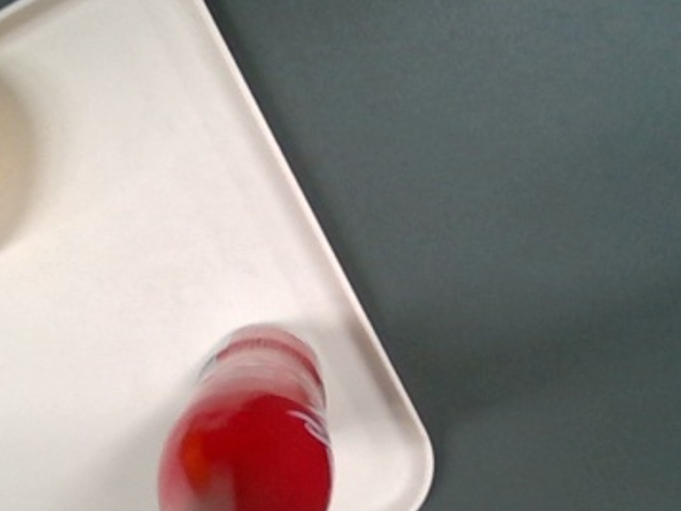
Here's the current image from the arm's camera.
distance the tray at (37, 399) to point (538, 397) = 0.216 metres
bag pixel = not found
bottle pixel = (249, 456)
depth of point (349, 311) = 0.313 metres
